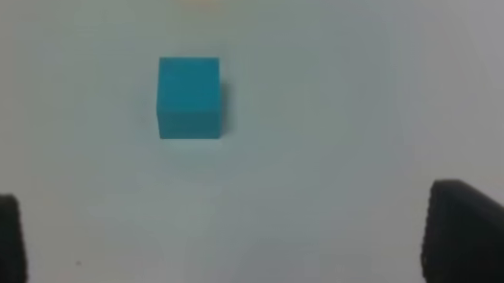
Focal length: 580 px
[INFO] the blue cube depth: 375 mm
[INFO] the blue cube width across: 41 mm
